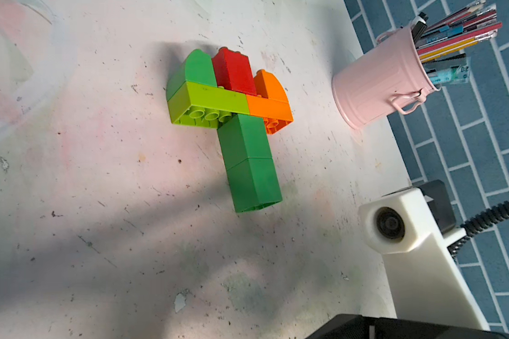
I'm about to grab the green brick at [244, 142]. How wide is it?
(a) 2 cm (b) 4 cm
b

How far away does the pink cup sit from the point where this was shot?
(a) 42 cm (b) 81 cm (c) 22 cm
a

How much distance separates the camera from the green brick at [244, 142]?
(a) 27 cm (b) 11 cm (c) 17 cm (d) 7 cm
a

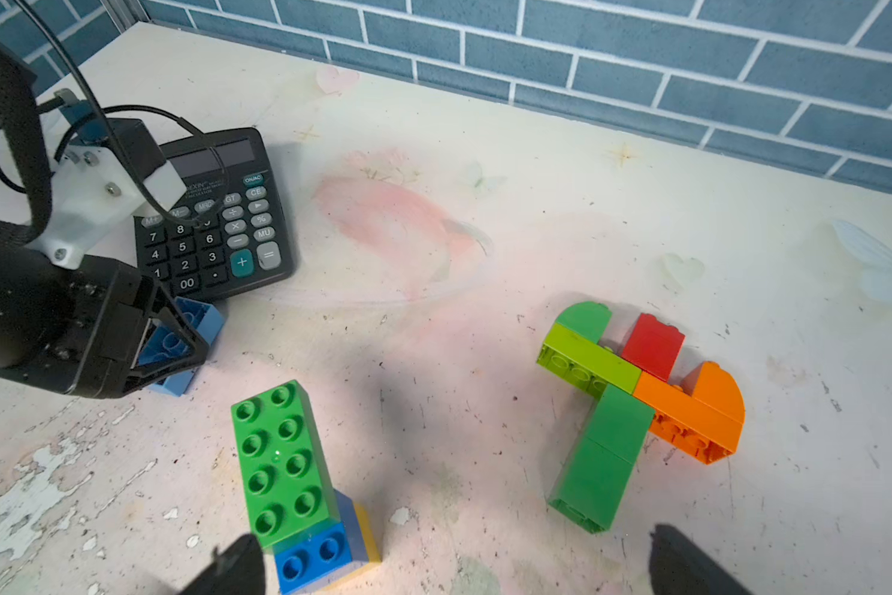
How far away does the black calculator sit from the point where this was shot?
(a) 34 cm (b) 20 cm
a

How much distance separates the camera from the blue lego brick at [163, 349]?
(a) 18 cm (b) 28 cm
b

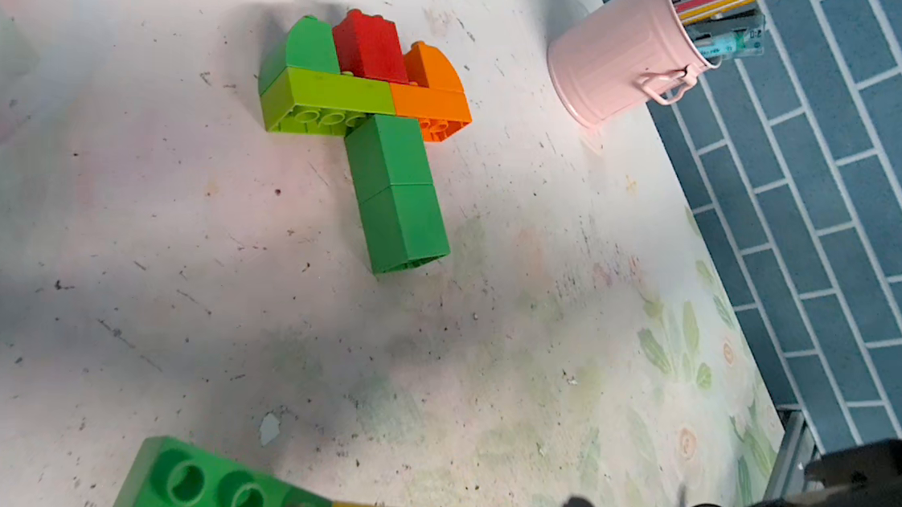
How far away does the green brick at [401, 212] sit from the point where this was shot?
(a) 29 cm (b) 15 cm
a

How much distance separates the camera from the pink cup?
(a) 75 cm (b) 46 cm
b

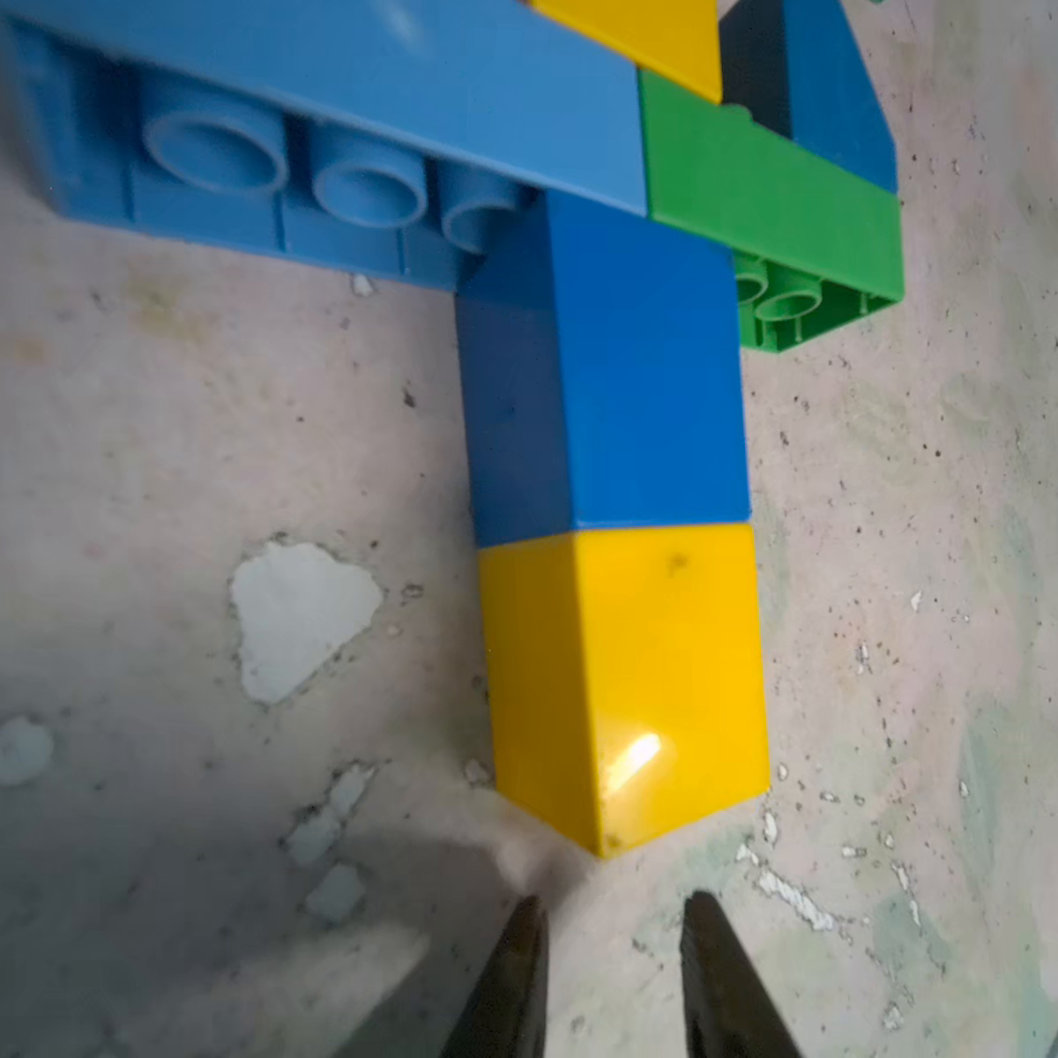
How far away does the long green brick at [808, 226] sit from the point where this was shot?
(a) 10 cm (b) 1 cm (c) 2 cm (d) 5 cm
a

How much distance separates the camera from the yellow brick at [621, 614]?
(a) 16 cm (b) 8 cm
b

